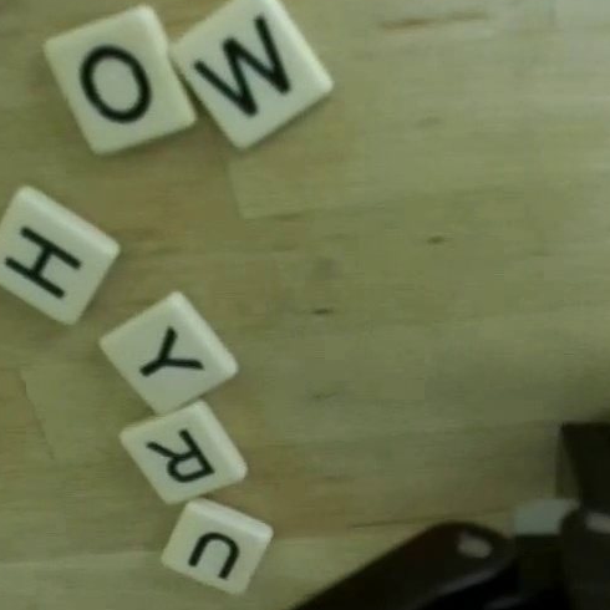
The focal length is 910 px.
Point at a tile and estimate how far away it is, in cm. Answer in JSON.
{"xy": [244, 57], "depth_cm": 14.0}
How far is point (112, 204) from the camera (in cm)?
15.8
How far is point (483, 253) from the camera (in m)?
0.158
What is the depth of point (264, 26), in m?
0.138
